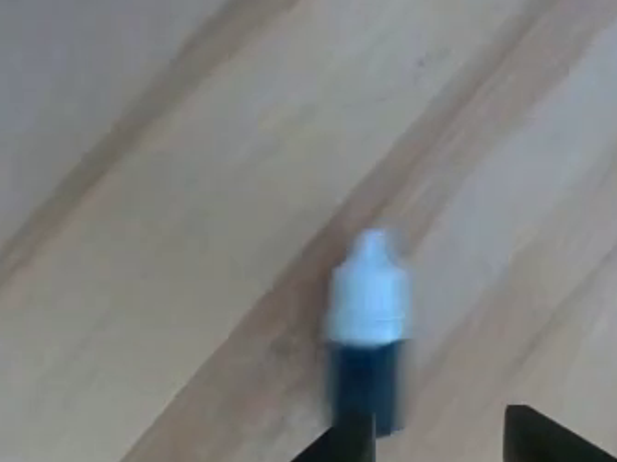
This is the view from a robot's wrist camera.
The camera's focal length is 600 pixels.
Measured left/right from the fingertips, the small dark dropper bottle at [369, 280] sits 1.3 cm to the left.
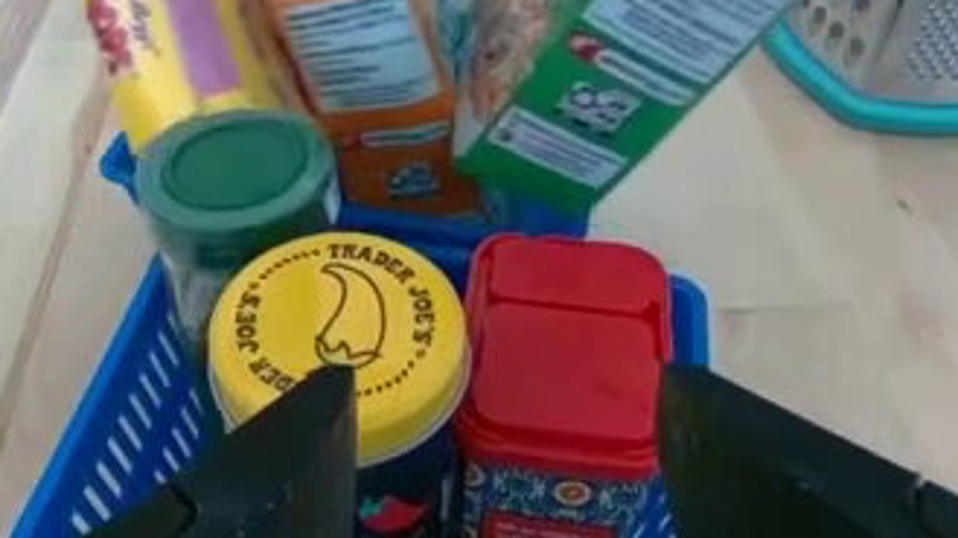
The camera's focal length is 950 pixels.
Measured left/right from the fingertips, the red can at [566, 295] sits 2.4 cm to the right.
